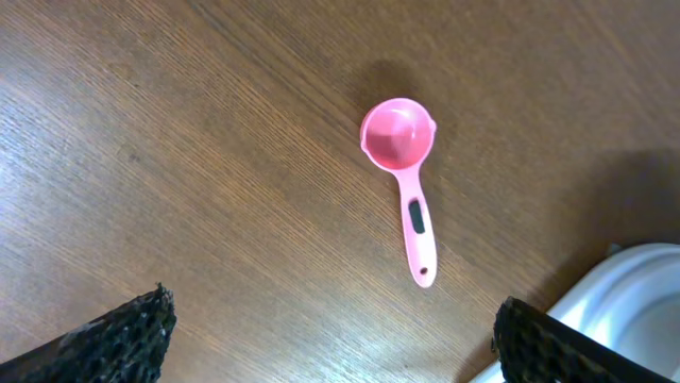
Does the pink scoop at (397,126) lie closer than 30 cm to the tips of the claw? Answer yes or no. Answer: yes
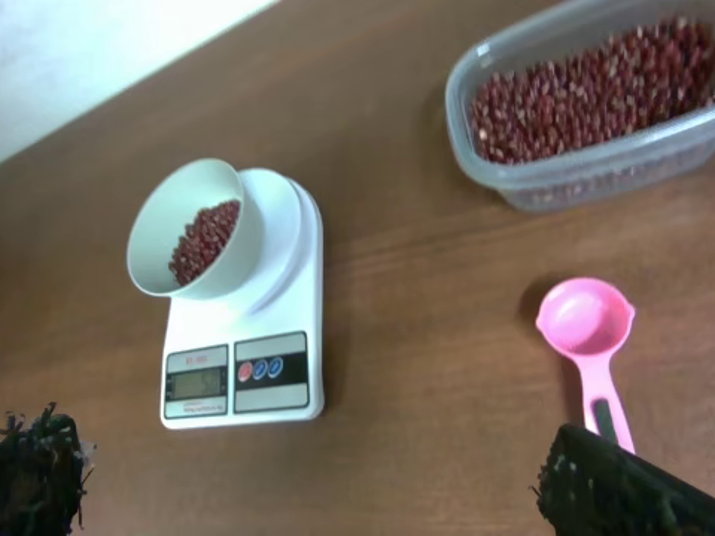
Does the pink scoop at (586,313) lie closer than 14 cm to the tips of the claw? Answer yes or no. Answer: no
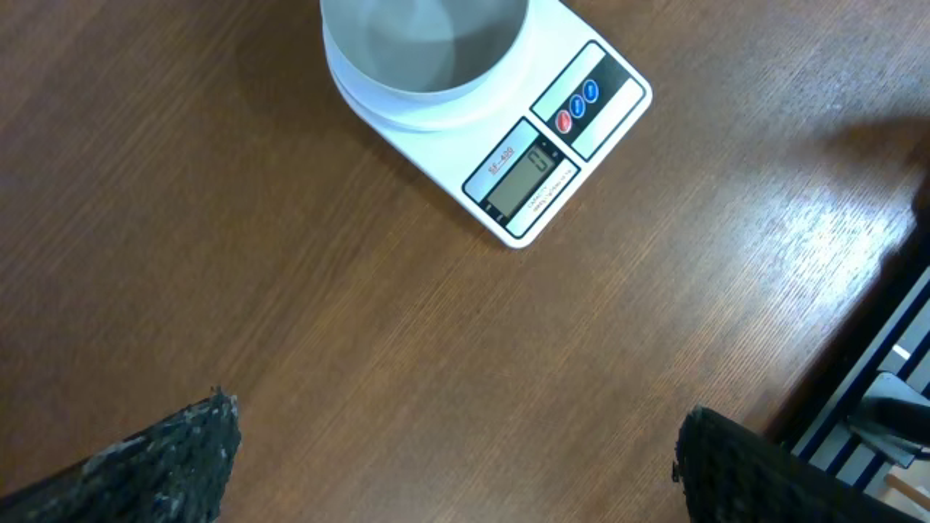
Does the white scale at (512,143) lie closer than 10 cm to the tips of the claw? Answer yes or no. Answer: no
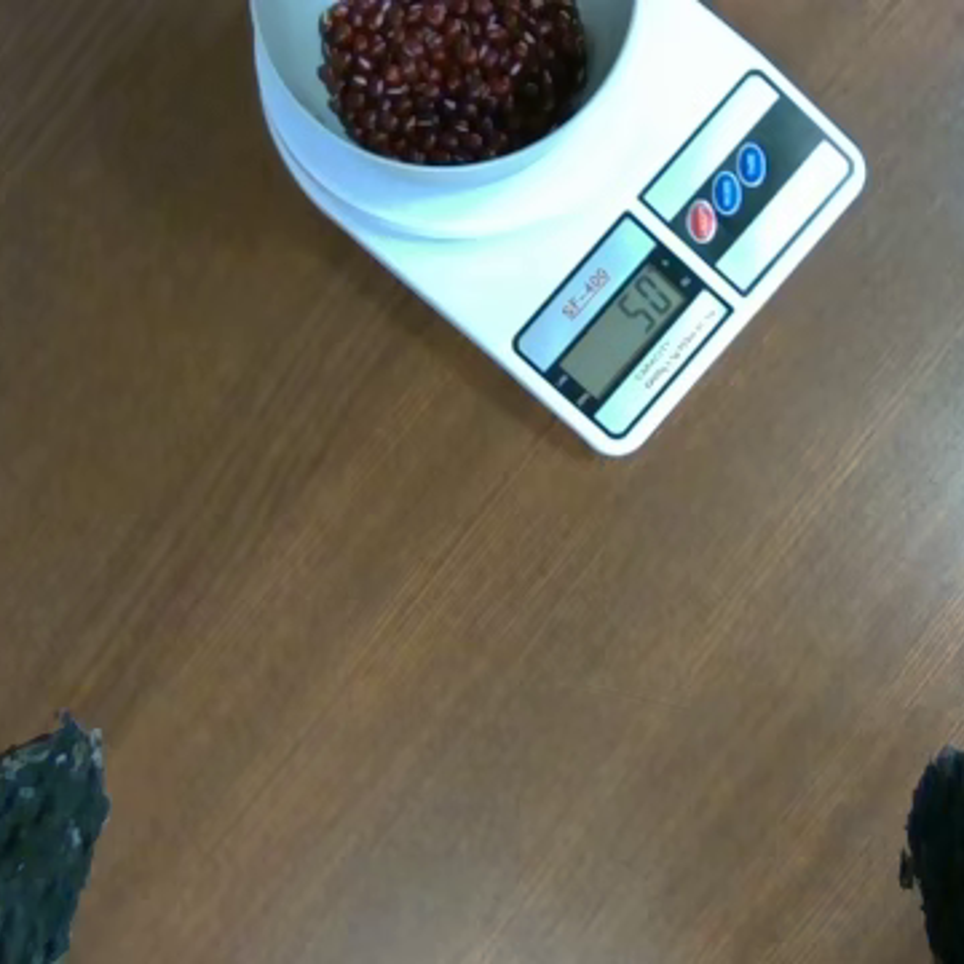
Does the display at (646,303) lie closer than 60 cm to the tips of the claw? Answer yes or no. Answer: yes
